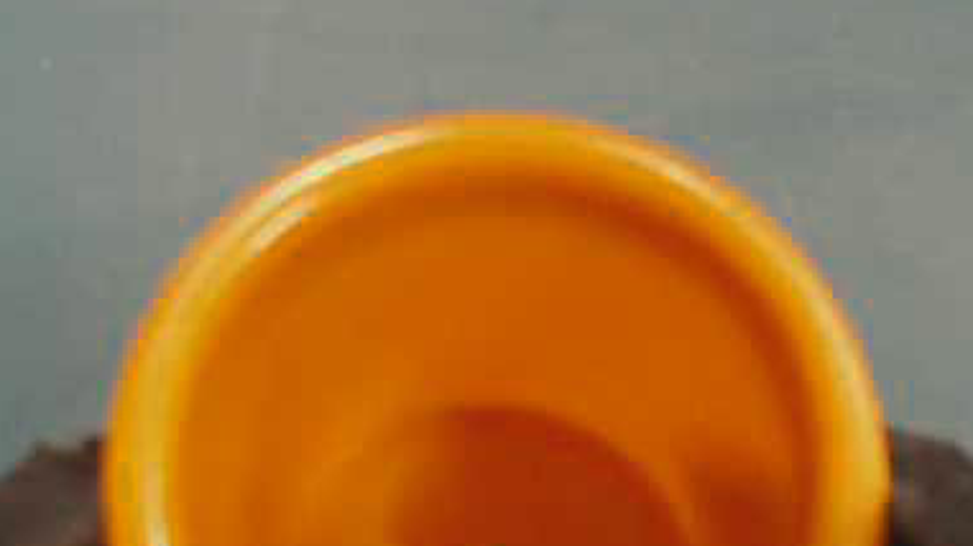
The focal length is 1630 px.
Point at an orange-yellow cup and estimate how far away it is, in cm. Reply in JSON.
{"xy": [499, 496], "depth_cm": 15.6}
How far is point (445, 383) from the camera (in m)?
0.15
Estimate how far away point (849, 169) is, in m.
0.23
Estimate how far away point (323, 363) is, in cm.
14.0
